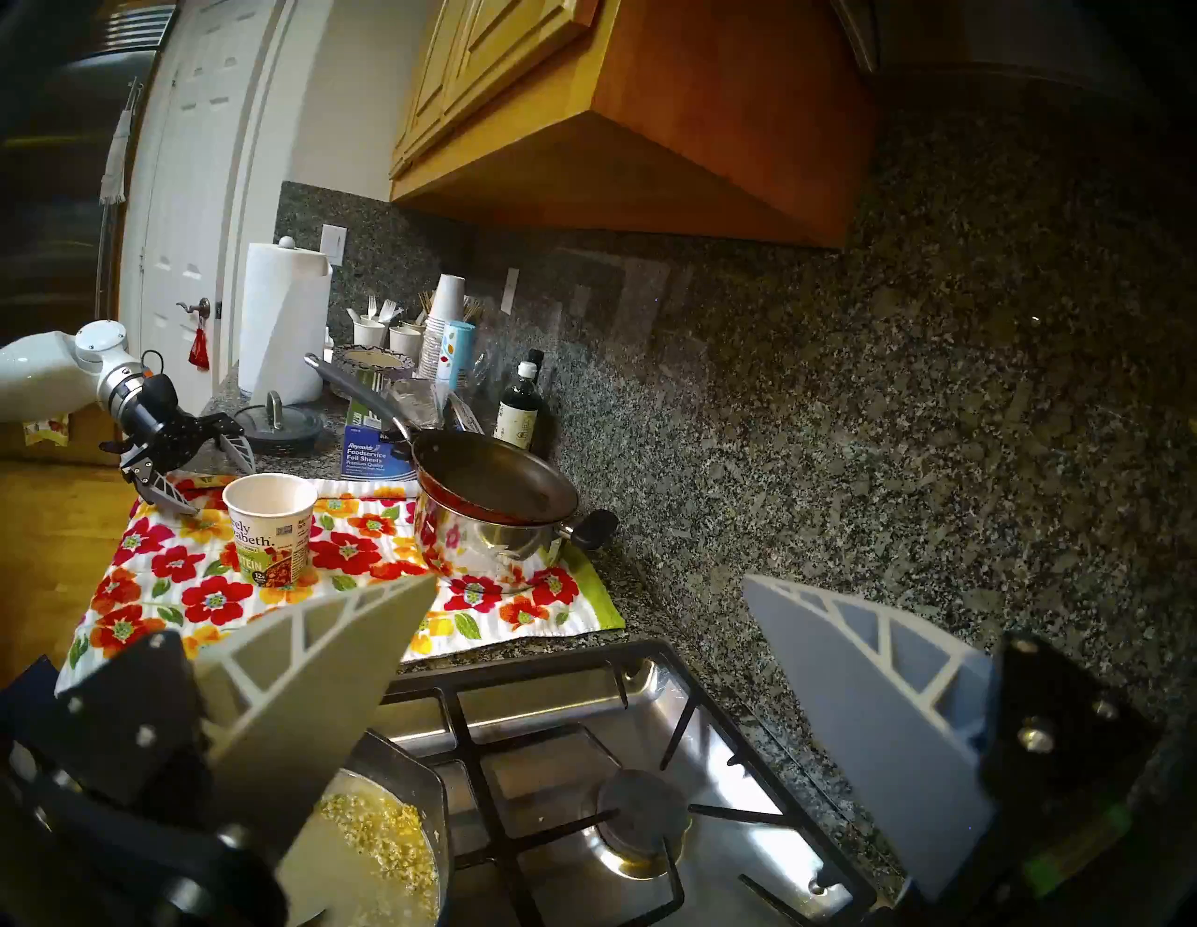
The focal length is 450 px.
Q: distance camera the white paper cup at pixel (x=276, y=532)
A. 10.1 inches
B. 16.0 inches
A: B.
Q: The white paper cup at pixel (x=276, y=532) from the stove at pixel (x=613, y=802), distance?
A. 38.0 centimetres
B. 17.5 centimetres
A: A.
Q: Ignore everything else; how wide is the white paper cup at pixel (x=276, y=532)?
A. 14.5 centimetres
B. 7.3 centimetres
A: B.
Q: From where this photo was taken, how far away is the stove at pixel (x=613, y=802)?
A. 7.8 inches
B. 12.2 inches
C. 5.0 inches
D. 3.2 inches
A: B.
